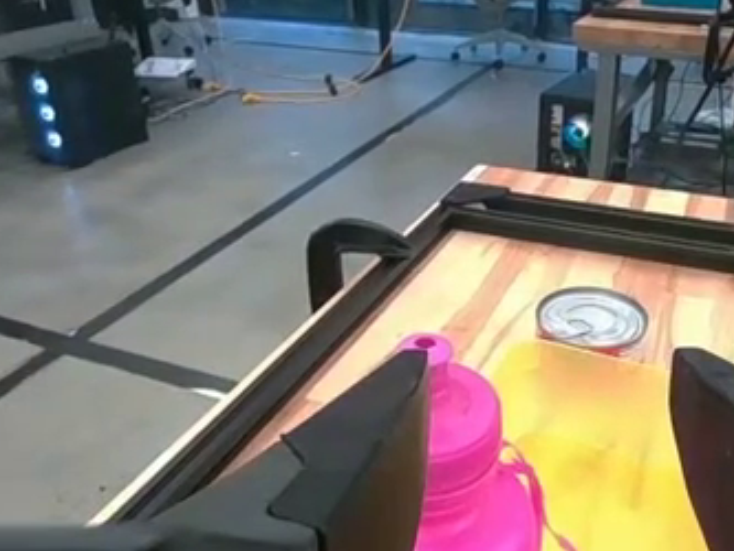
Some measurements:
The depth of the spot at pixel (649,298) is 0.60 metres.
The spot at pixel (124,67) is at a depth of 3.63 metres.
The camera sees the spot at pixel (146,386) at a depth of 1.99 metres.
The spot at pixel (691,177) appears at a camera distance of 2.49 metres.
The distance from the camera to the spot at pixel (651,232) is 0.69 metres.
The straight-line distance between the spot at pixel (146,386) and the spot at pixel (457,49) is 3.61 metres.
The range from the camera to the spot at pixel (457,49) is 4.86 metres.
